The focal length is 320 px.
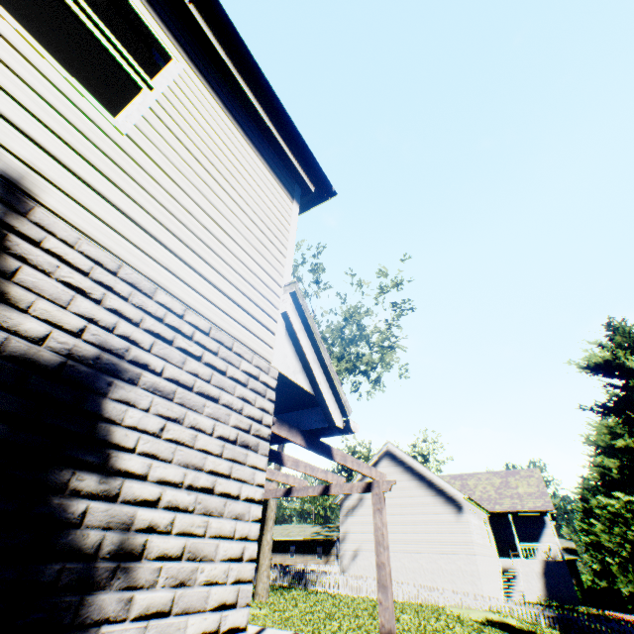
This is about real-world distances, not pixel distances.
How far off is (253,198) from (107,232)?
2.01 metres

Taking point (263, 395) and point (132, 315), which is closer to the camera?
point (132, 315)

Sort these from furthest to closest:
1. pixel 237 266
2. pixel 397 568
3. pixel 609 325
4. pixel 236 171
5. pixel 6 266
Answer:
1. pixel 397 568
2. pixel 609 325
3. pixel 236 171
4. pixel 237 266
5. pixel 6 266

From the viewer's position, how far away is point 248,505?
2350mm

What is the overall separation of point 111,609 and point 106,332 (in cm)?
135

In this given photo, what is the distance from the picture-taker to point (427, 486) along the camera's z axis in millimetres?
24703

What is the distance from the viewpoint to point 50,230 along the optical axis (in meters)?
1.74

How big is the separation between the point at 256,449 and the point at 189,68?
393cm

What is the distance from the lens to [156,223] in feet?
7.84

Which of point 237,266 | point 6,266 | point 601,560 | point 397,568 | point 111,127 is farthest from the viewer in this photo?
point 601,560

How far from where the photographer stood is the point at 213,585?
1.94 meters

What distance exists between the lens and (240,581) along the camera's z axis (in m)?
2.11

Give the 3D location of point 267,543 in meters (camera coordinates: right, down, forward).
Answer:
(-2.93, 13.52, 18.94)

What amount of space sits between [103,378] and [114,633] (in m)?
1.18

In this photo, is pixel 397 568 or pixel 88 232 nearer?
pixel 88 232

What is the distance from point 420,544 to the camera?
75.5 ft

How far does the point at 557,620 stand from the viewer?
1642 centimetres

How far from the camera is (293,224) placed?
4.48m

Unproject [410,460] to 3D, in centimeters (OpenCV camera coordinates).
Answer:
(765, 1169, 2589)

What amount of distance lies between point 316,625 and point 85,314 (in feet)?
51.4

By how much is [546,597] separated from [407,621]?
2007cm

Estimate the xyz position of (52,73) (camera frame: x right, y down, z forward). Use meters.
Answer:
(-1.69, -1.56, 2.03)

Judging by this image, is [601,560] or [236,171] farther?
[601,560]
